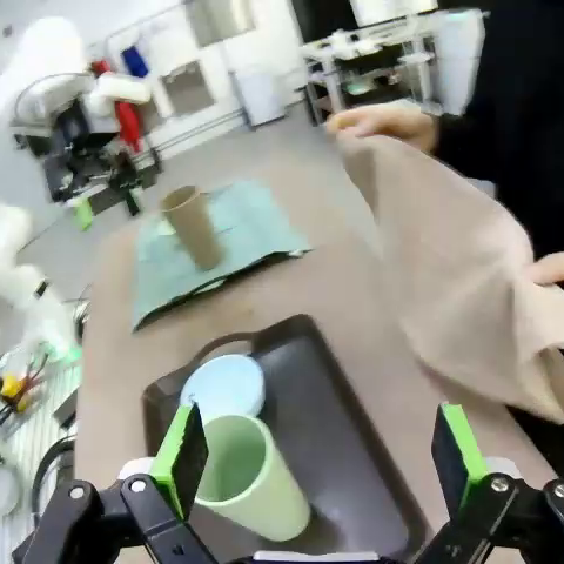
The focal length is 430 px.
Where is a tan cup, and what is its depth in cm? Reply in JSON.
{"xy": [183, 206], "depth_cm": 72.5}
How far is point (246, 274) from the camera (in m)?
0.797
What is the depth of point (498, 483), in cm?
9.0
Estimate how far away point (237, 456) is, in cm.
39.7
